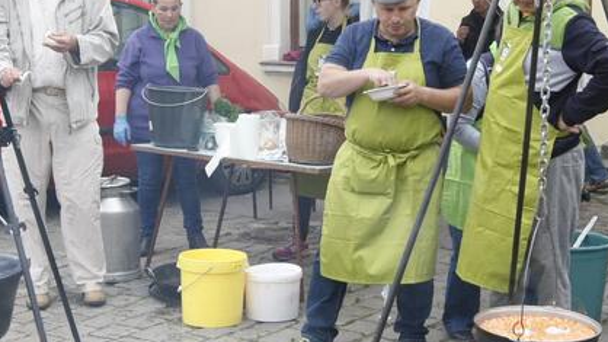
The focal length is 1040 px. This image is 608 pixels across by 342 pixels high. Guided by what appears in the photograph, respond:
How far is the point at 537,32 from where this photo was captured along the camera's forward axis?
3.60 m

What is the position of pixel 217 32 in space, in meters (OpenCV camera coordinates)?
(-1.06, -1.70, 12.90)

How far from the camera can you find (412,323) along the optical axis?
4921 mm

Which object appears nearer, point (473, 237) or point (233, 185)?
point (473, 237)

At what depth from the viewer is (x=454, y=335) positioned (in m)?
5.26

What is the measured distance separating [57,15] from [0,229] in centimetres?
286

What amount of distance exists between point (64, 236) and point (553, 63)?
2.98m

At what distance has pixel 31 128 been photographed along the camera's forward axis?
5713 mm

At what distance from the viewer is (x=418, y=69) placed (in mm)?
4573

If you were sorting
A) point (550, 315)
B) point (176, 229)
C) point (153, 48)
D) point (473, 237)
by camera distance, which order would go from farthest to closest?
point (176, 229) → point (153, 48) → point (473, 237) → point (550, 315)

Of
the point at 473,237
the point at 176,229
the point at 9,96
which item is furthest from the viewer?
the point at 176,229

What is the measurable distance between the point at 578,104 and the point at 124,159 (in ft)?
16.7

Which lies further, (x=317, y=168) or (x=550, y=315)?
(x=317, y=168)

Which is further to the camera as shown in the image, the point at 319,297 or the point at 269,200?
the point at 269,200

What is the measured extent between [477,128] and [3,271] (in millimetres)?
2424

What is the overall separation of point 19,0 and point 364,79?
2157 mm

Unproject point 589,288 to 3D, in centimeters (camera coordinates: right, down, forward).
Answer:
(150, 62, 542)

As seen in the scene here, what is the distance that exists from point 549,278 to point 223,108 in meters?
3.06

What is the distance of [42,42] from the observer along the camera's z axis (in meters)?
5.56

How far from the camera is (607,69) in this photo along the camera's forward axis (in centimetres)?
409

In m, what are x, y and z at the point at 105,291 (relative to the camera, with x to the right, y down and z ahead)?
(-1.18, 0.72, 6.24)

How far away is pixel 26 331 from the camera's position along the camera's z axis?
5.49 m

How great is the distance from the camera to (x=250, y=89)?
920cm
